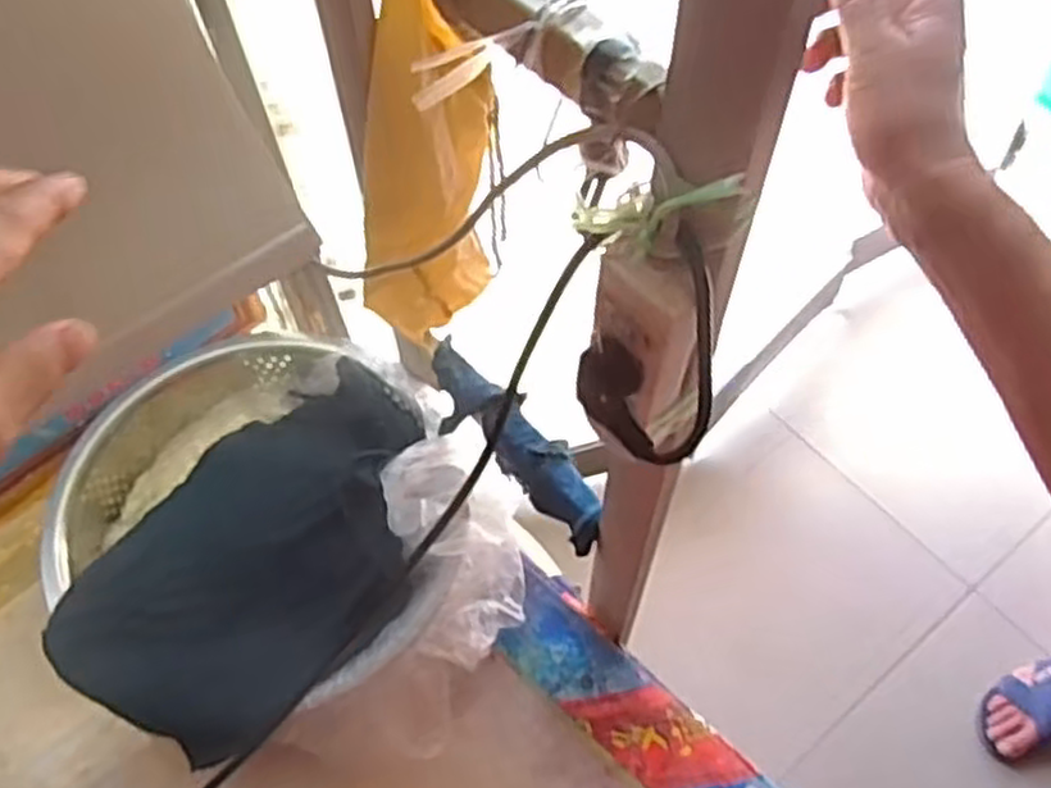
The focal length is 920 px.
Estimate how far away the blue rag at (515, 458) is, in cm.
86.6
